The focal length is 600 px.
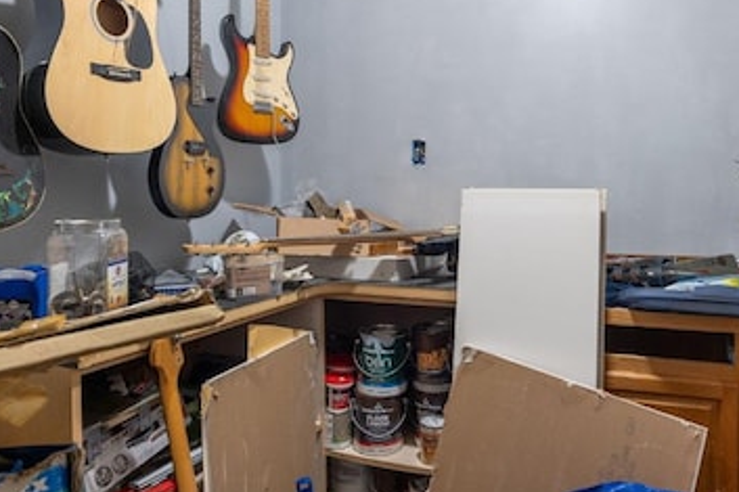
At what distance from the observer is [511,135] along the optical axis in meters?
2.29

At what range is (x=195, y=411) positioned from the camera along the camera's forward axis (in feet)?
5.94

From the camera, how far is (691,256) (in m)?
2.04

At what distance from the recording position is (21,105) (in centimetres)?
152

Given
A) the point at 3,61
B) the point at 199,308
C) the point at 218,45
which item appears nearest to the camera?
the point at 199,308

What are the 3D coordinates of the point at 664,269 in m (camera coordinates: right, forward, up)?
(0.93, 1.78, -0.07)

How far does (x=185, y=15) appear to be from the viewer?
2.18 m

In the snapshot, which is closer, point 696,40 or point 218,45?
point 696,40

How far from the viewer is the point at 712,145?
1.97 meters

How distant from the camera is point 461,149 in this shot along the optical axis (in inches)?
93.8

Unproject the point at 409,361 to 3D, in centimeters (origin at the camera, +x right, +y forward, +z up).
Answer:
(15, 205, -38)

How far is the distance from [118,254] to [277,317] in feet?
2.25

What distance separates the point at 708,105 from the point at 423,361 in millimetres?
1342

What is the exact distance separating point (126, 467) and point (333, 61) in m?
1.72

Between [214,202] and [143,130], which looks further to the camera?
[214,202]

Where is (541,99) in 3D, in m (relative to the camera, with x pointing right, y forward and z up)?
(0.68, 2.22, 0.57)

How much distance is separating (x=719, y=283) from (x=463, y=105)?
47.5 inches

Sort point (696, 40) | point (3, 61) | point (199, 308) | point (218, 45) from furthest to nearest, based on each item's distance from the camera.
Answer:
point (218, 45), point (696, 40), point (3, 61), point (199, 308)

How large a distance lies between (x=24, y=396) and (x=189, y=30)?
1.26m

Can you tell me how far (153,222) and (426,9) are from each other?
1.33 m

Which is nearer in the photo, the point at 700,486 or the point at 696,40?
the point at 700,486

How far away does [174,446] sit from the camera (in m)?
1.53

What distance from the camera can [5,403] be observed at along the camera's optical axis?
1.36m
